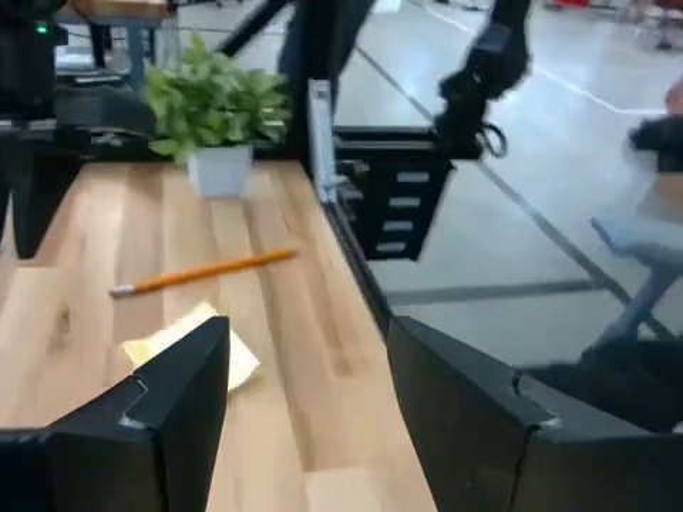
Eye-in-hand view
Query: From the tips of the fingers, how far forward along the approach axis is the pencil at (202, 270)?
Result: Roughly 311 mm ahead of the tips.
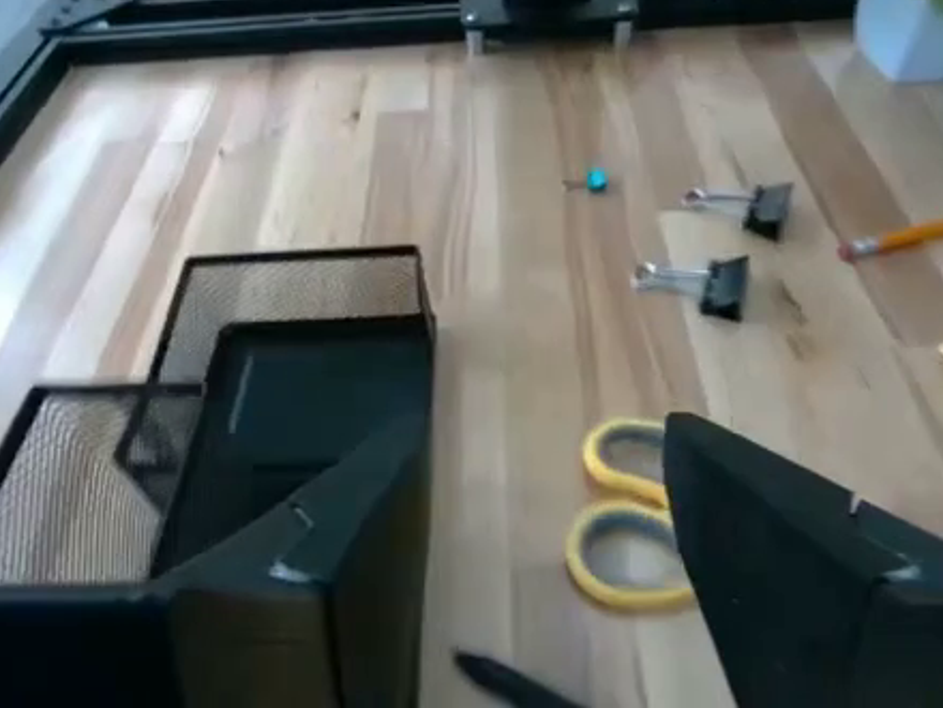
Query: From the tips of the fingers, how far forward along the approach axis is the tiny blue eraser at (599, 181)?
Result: Roughly 308 mm ahead of the tips.
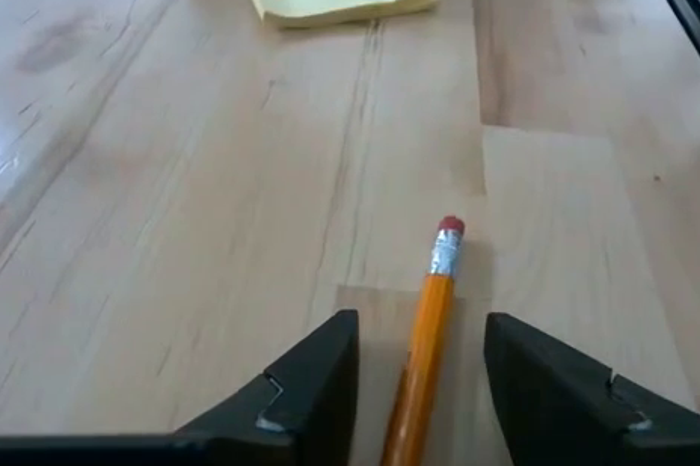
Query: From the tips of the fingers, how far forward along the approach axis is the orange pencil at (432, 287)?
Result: Roughly 9 mm ahead of the tips.
